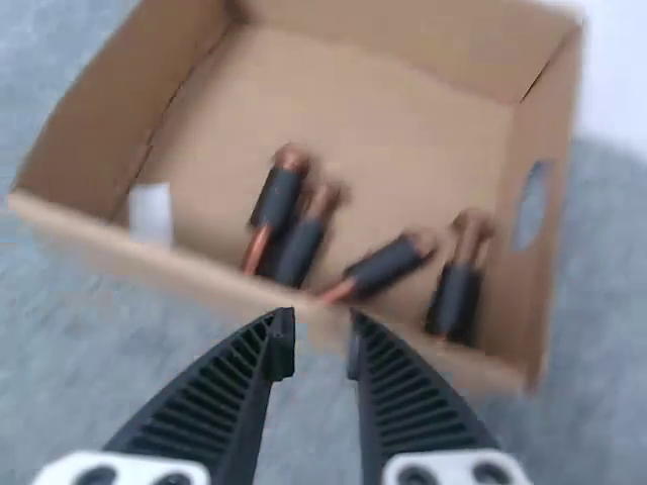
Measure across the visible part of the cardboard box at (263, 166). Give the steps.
True size ≈ 20.0 cm
Edges: (37, 139), (560, 202)
Size in the image = √((560 − 37)² + (202 − 139)²) = 527 px
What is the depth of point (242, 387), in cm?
9.8
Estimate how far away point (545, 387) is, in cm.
21.4
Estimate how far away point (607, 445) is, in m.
0.207
